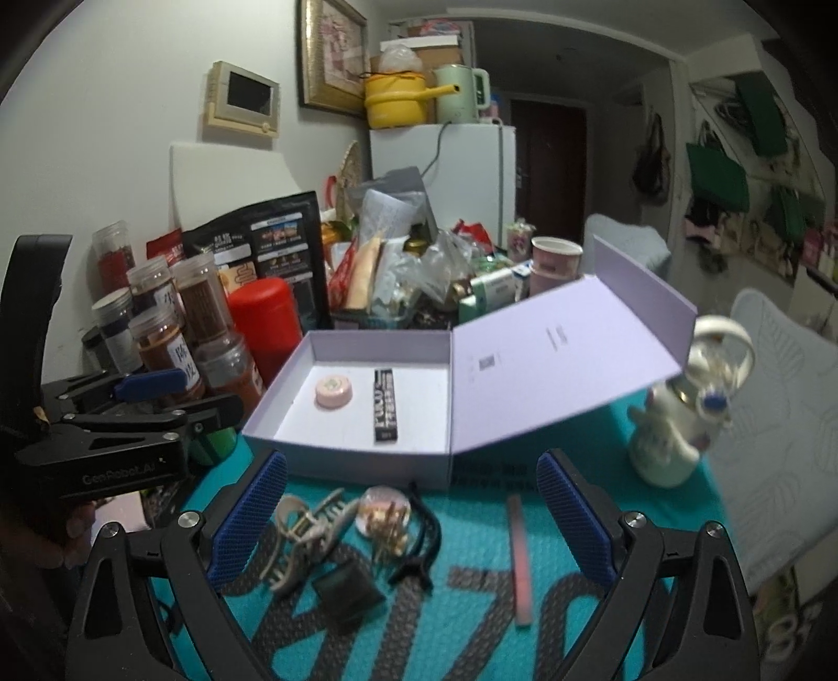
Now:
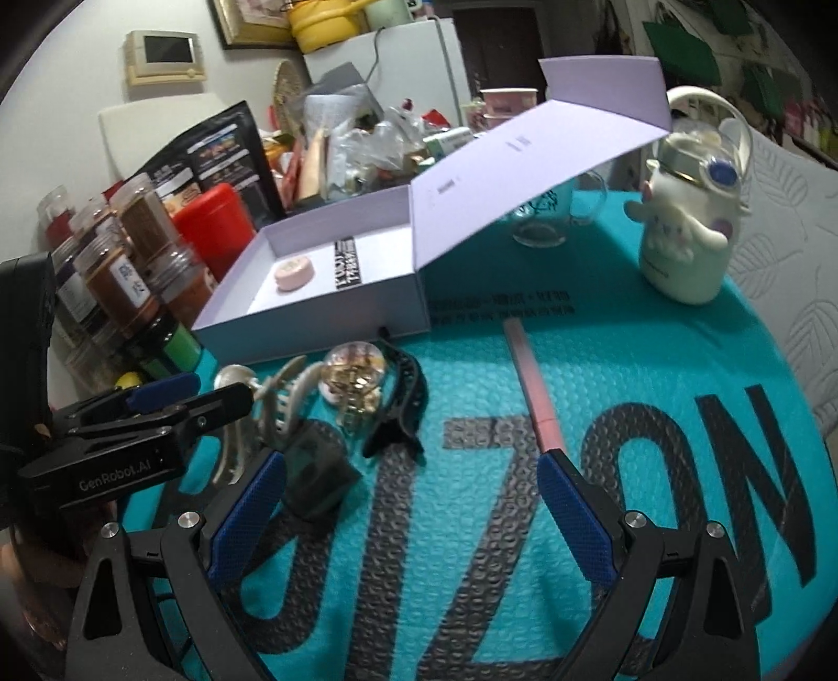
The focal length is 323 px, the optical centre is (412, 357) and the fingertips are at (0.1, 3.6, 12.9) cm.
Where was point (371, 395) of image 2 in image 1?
[400, 542]
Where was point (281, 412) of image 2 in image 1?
[324, 535]
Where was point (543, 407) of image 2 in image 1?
[522, 569]
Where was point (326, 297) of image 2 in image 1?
[368, 453]
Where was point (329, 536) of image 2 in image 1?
[353, 633]
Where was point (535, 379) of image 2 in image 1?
[521, 547]
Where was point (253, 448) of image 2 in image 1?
[300, 561]
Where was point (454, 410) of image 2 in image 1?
[458, 559]
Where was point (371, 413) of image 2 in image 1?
[399, 555]
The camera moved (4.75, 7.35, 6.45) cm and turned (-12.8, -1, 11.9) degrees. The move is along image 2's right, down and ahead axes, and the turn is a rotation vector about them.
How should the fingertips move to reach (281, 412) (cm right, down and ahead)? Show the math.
In image 1: (324, 535)
Lens distortion: large, but it mostly cancels out here
Without the rotation = (324, 535) rotated by (12.8, 1, -11.9) degrees = (366, 462)
Disparity in x = 366 - 281 = 85 px
Pixels from centre = 366 - 412 = -46 px
Depth = (focal length · move right - pixels from centre · move ahead) / disparity = (323 · 4.75 - (-46) · 6.45) / 85 = (1534.25 - (-296.7)) / 85 = 1830.95 / 85 = 21.5 cm
Right of the camera ≈ -9.3 cm
Down from the camera ≈ 3.9 cm
From the fingertips = (right, down, depth) - fingertips = (-9.3, 3.9, 21.5) - (0.1, 3.6, 12.9) = (-9.4, 0.3, 8.6) cm
Between the fingers? no
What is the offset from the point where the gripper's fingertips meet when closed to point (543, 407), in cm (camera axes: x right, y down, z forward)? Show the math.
In image 1: (522, 569)
Lens distortion: too large to triangulate
Depth by eye ≈ 18.1 cm
Right of the camera ≈ 7.8 cm
Down from the camera ≈ 3.0 cm
From the fingertips = (right, down, depth) - fingertips = (7.8, 3.0, 18.1) - (0.1, 3.6, 12.9) = (7.7, -0.6, 5.2) cm
Between the fingers? no
